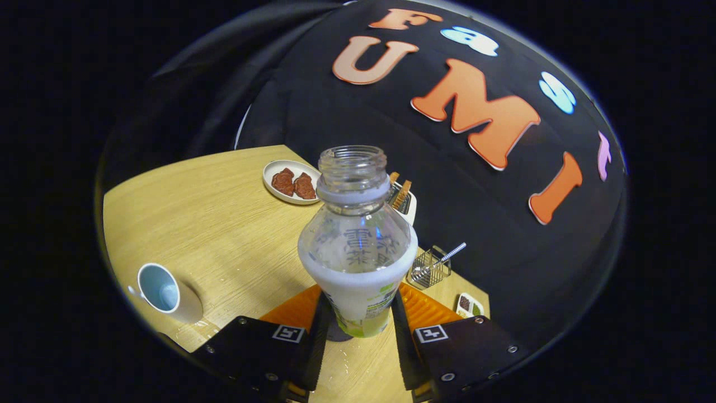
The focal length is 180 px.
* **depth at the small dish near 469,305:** 40.9 centimeters.
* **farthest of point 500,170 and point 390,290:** Point 500,170.
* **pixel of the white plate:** 292,182
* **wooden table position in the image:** 223,223
